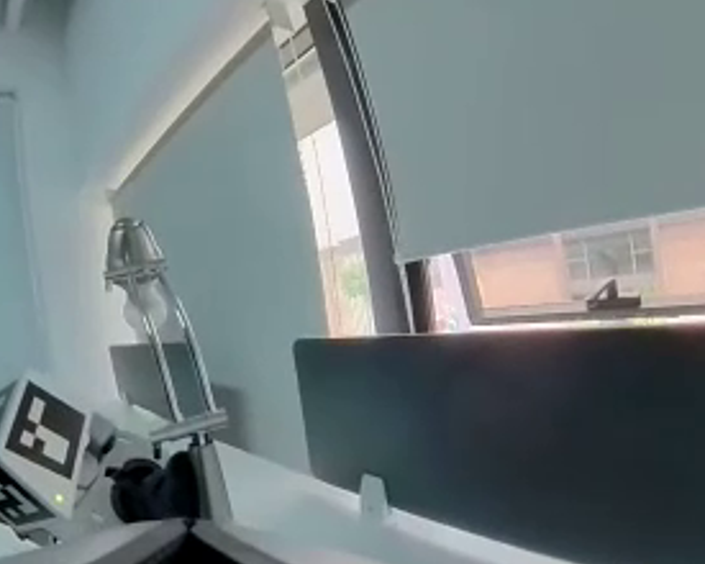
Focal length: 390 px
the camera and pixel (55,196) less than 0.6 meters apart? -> No
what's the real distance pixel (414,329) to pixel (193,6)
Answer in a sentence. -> Between pixel (414,329) and pixel (193,6), the distance is 0.913 meters.
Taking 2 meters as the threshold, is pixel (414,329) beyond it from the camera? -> No
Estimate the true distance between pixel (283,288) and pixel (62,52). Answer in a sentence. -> The 3D distance between pixel (283,288) and pixel (62,52) comes to 1.915 meters.
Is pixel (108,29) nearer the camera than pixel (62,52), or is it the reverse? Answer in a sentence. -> Between pixel (108,29) and pixel (62,52), the one that comes first in depth is pixel (108,29).
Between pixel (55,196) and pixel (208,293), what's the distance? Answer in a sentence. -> Pixel (208,293) lies at a distance from pixel (55,196) of about 1.119 meters.
